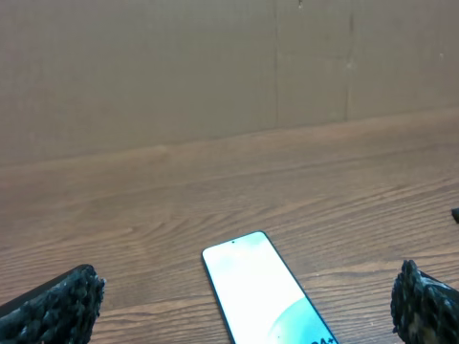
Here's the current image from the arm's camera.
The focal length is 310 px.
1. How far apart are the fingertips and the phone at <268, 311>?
The gap is 19.2 cm.
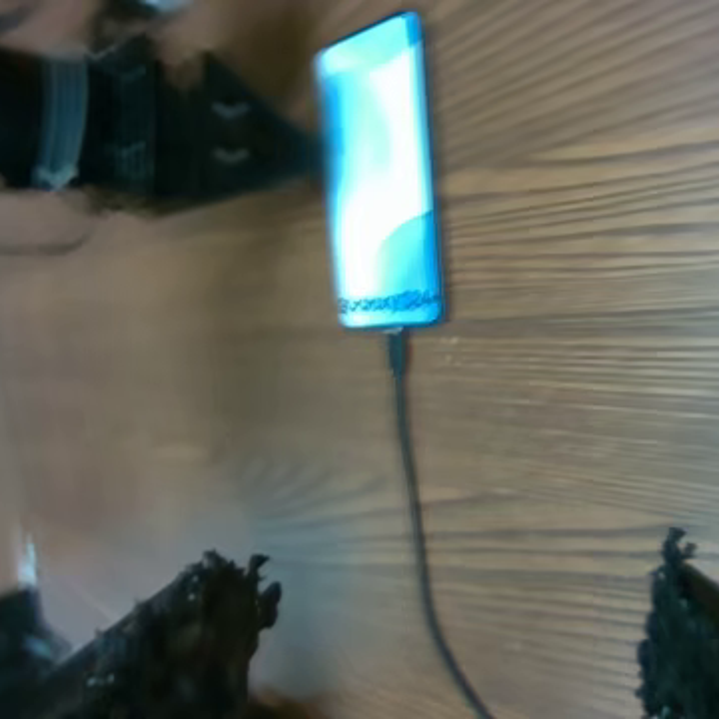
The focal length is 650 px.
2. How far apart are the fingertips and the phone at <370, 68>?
The gap is 31.2 cm.
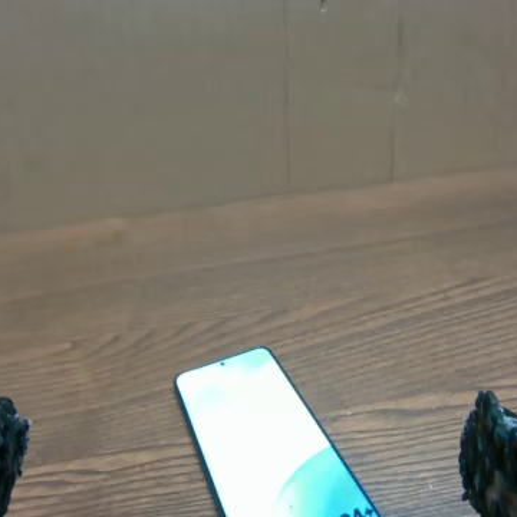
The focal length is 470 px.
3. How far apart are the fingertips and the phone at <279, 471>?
The gap is 19.1 cm.
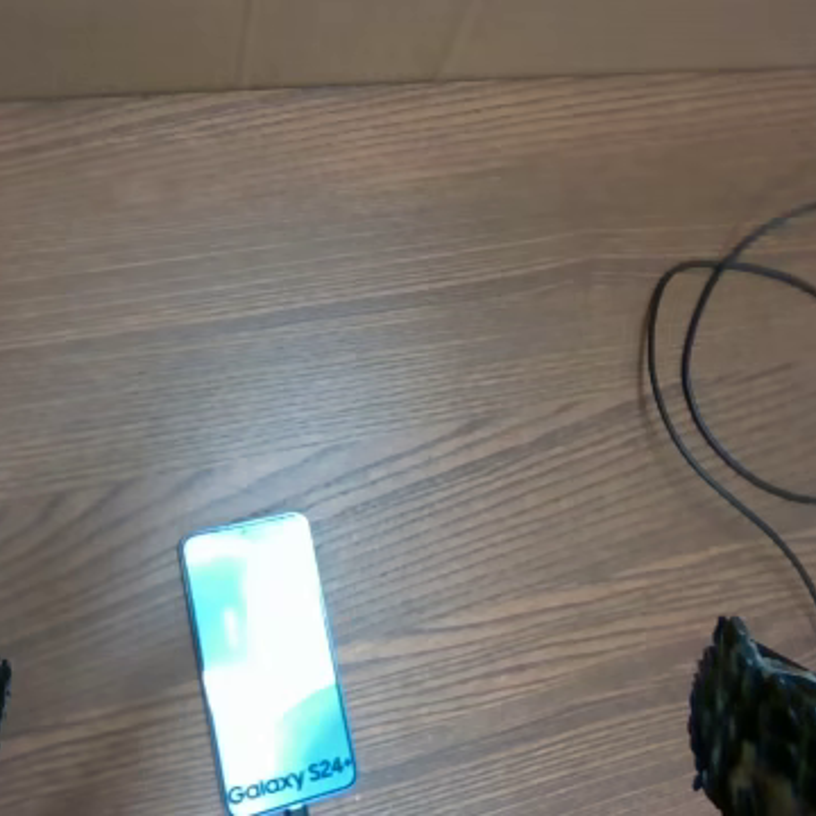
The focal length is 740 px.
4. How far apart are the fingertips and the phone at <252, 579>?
The gap is 34.7 cm.
